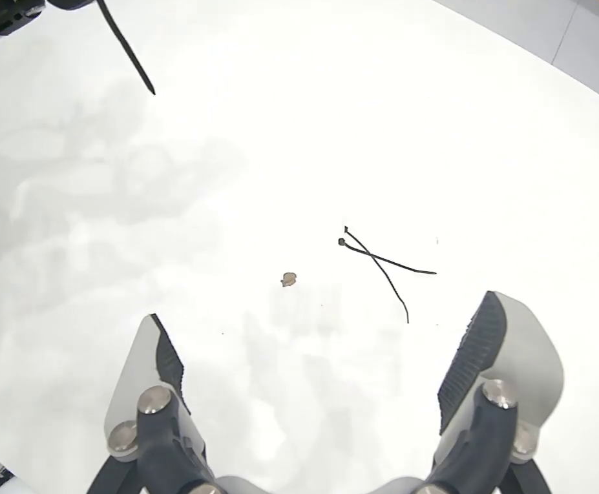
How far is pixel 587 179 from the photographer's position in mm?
294

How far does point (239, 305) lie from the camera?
0.844 ft

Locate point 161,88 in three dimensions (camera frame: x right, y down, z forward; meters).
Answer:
(-0.138, -0.152, 0.327)

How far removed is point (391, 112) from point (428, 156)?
0.059 metres

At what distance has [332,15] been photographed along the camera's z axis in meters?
0.358

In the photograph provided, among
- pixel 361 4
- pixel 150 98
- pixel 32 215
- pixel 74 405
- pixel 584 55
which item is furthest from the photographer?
pixel 584 55

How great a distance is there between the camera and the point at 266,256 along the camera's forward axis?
0.887ft

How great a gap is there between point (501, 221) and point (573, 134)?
147 mm

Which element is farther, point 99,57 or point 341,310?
point 99,57

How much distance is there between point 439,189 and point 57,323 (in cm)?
34.4

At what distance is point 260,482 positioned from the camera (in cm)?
21.4

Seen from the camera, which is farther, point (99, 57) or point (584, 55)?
point (584, 55)

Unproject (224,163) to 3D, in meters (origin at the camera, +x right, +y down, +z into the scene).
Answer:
(-0.072, -0.073, 0.300)

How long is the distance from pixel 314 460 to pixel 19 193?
0.341 metres

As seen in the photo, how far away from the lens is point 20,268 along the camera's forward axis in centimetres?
26.9

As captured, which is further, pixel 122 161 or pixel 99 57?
pixel 99 57

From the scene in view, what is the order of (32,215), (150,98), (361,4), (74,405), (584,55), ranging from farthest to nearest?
1. (584,55)
2. (361,4)
3. (150,98)
4. (32,215)
5. (74,405)

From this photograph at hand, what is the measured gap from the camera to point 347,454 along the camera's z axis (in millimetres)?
218

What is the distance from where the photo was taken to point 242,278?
0.868 feet

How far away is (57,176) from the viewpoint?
0.298 m

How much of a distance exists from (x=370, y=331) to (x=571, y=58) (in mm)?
1697

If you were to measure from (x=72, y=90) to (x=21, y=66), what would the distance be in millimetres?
72

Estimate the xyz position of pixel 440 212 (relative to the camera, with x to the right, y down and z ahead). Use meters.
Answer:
(0.126, -0.030, 0.283)
